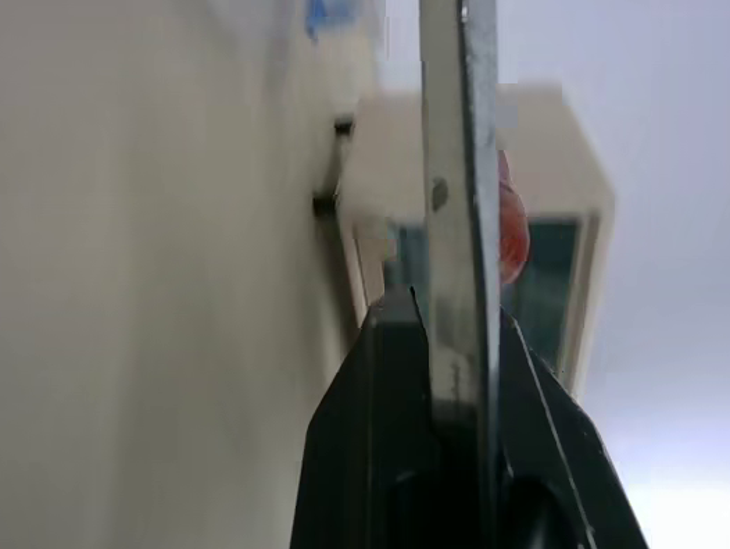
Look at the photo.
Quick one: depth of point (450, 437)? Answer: Depth: 0.061 m.
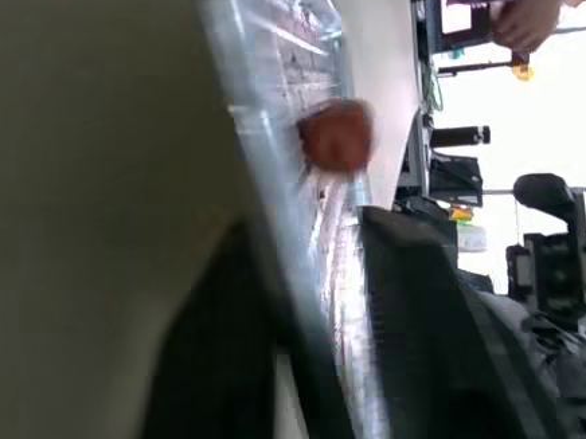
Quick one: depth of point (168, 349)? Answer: Depth: 0.067 m.
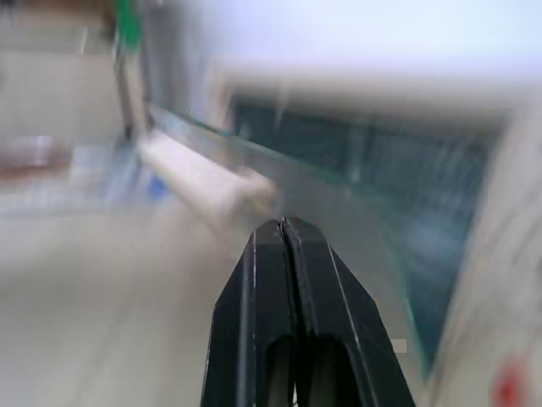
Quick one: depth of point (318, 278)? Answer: Depth: 0.066 m.
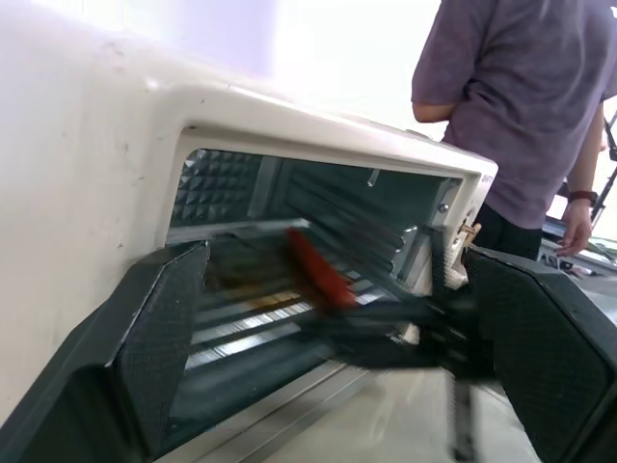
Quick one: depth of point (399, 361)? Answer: Depth: 0.222 m.
